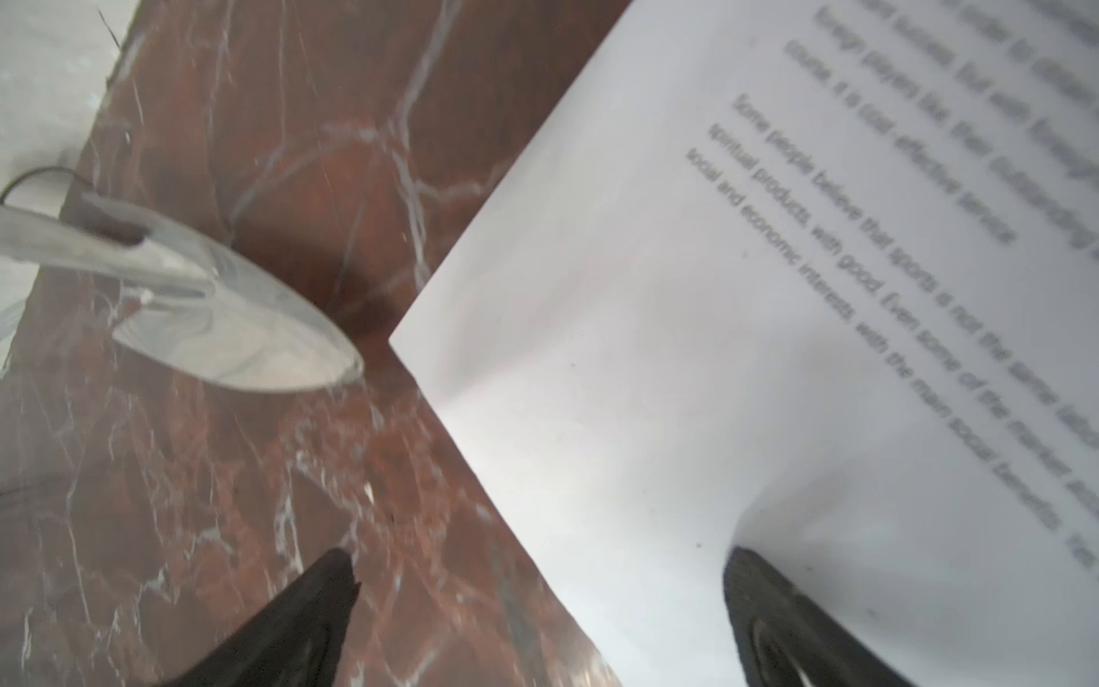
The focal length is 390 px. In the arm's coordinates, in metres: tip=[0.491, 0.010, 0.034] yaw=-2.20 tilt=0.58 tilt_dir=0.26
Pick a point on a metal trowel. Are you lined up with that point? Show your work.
Metal trowel: pixel (223, 323)
Spot straight below the gripper: (565, 521)
Offset right in the picture ≈ -0.131 m
Offset up in the picture ≈ 0.052 m
Picture right, in the arm's axes = (cos(yaw), sin(yaw)) = (cos(-2.20), sin(-2.20)) = (-0.589, -0.808)
Picture up, in the arm's axes = (-sin(yaw), cos(yaw)) = (0.808, -0.589)
Move = offset right × picture right + offset up × picture up = -0.131 × (-0.589, -0.808) + 0.052 × (0.808, -0.589) = (0.119, 0.075) m
Target = tip + move = (0.491, 0.010) + (0.119, 0.075) = (0.610, 0.085) m
Length of the move = √(0.119² + 0.075²) = 0.141 m
Lined up (within 0.02 m)? 0.141 ≥ 0.02, so no
